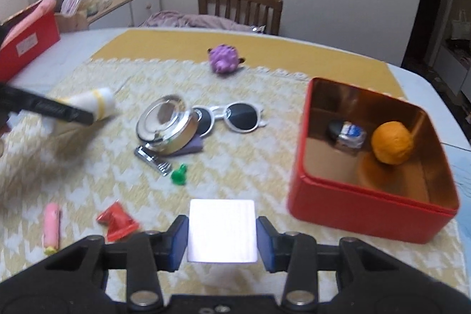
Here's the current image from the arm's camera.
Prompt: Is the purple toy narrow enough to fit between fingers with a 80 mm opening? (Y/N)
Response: Y

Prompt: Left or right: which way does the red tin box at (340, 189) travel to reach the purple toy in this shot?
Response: Left

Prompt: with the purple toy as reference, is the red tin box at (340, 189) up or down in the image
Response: Down

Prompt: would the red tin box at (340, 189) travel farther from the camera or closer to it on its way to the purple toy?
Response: Farther

